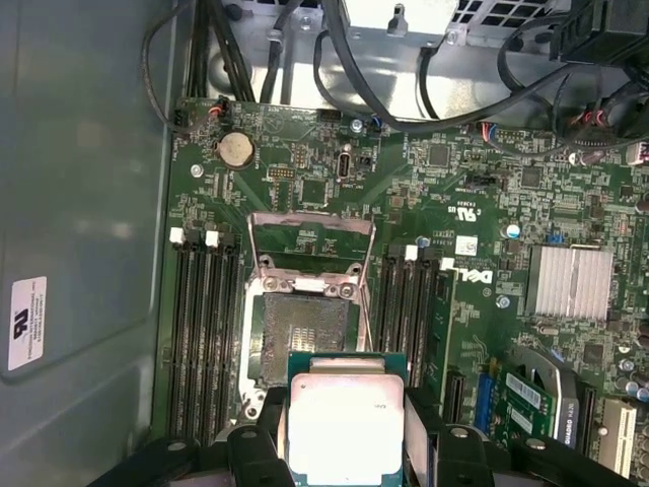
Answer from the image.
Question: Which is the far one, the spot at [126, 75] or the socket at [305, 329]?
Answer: The socket at [305, 329].

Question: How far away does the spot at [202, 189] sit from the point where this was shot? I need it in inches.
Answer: Approx. 9.7 inches.

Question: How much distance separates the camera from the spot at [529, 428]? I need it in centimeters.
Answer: Approx. 19.6 centimeters.

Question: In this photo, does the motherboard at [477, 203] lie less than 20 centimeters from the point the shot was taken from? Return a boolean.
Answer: False

